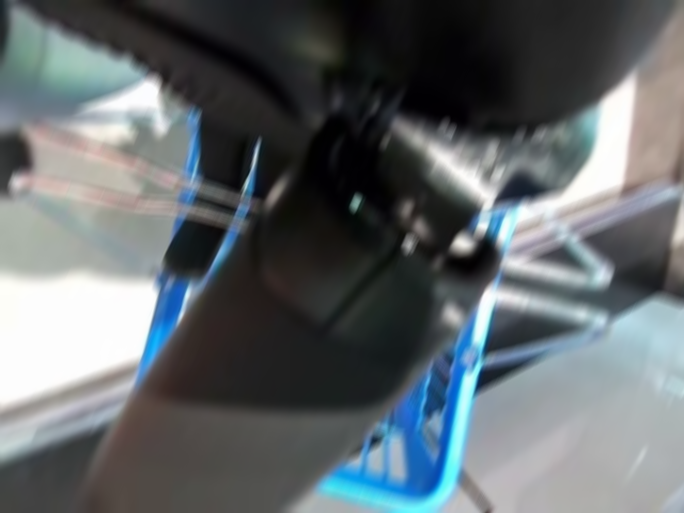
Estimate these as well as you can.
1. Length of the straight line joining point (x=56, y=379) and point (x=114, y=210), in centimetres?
roughly 31.1 cm
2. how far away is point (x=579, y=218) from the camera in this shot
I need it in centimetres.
roughly 75.6 cm
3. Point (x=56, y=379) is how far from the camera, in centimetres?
roughly 54.3 cm
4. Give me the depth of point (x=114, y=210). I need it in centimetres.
roughly 49.9 cm
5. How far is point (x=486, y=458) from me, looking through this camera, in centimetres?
roughly 63.4 cm
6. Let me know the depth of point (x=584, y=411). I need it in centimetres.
roughly 67.7 cm
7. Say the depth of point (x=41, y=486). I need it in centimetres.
roughly 44.3 cm
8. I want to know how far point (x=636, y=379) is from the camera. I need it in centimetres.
roughly 71.9 cm
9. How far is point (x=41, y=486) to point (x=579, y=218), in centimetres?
roughly 110.9 cm
